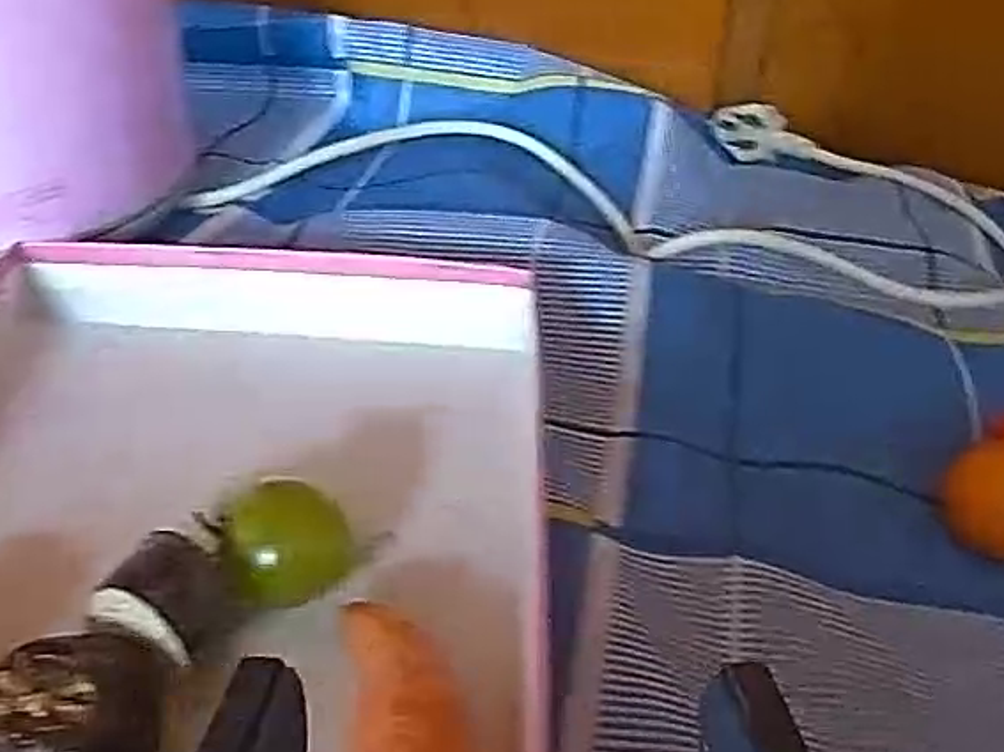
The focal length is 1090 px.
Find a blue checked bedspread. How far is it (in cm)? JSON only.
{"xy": [748, 407], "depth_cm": 35.8}
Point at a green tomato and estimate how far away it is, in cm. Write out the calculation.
Pixel: (285, 537)
Endpoints: (258, 482), (315, 595)
Apparent size = sqrt((315 - 258)^2 + (595 - 482)^2) = 127 px
True size: about 3.0 cm
Distance from the camera = focal length * true size / apparent size = 1090 * 3.0 / 127 = 25.7 cm
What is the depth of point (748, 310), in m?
0.39
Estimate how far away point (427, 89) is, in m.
0.54
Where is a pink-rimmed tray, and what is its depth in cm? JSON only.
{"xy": [98, 391], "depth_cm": 33.8}
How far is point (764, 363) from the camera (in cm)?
37.2
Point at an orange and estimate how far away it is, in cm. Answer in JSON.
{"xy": [1003, 496], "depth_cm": 30.6}
